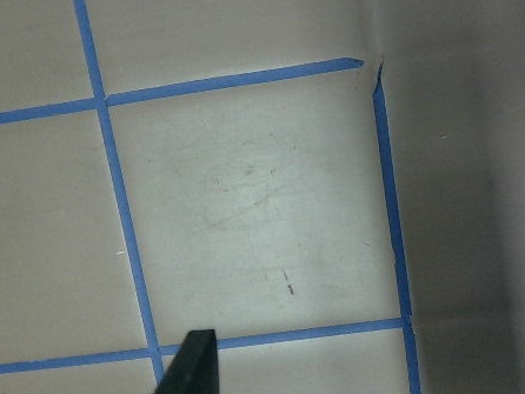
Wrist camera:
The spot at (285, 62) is 0.0 centimeters above the table.
